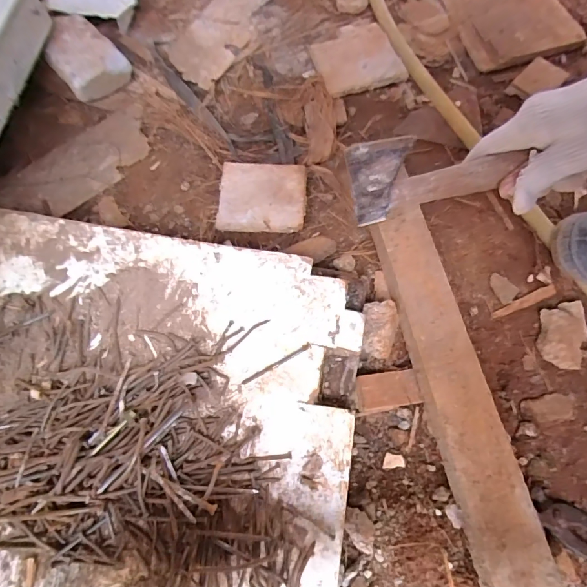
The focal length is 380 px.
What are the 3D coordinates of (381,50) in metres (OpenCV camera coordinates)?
(0.122, -0.338, 0.535)

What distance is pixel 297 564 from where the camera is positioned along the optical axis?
1.038 ft

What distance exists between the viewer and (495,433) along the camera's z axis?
0.348 meters

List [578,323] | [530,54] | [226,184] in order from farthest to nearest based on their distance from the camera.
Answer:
[530,54] → [226,184] → [578,323]

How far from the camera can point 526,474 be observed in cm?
37.0

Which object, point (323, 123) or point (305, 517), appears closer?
point (305, 517)

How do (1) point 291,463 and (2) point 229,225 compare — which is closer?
(1) point 291,463

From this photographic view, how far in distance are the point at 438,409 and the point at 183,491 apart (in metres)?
0.240

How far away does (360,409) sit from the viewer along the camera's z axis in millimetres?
391

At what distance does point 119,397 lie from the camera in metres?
0.343

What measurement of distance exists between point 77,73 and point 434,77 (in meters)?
0.473

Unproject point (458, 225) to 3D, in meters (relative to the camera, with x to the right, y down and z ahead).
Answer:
(0.201, -0.082, 0.465)

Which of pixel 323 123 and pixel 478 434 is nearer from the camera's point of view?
pixel 478 434

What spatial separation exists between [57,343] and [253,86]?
0.413m

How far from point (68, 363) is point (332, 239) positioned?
1.028ft

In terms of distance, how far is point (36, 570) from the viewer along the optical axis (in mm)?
309

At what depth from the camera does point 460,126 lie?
19.96 inches

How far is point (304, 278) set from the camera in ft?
1.292

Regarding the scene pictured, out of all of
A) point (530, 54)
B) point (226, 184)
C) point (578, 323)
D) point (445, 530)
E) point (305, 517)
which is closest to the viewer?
point (305, 517)

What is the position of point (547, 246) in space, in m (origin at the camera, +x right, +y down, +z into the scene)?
(0.297, -0.055, 0.446)

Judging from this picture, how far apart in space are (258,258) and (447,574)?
353mm

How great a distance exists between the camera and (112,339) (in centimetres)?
36.8

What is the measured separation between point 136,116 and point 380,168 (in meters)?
0.361
